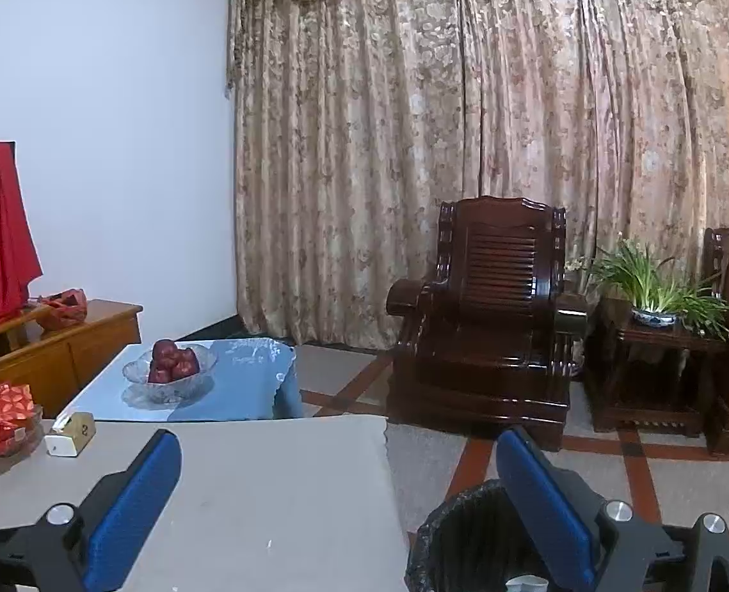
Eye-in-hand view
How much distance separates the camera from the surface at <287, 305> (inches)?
It's roughly 110.9 in from the lens.
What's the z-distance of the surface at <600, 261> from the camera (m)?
Roughly 1.824 m.
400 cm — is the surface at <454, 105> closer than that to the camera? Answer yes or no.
Yes
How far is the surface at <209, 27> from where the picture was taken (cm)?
I'd say 231.8 cm.
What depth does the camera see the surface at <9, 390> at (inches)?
26.3 in from the camera.
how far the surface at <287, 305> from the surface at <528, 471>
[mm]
About 2790 mm apart.
